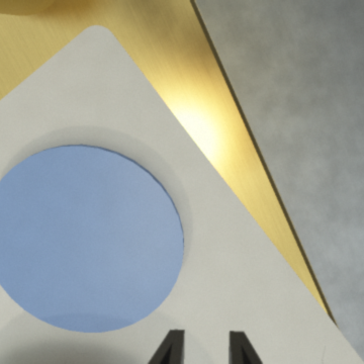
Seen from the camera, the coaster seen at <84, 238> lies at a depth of 25 centimeters.
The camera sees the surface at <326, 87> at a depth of 93 centimeters.
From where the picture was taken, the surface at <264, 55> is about 92 centimeters away.
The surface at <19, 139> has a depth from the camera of 24 centimeters.
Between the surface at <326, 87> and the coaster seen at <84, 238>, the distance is 79 centimeters.
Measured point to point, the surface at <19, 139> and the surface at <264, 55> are 76 centimeters apart.
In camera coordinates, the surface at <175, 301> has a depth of 26 centimeters.
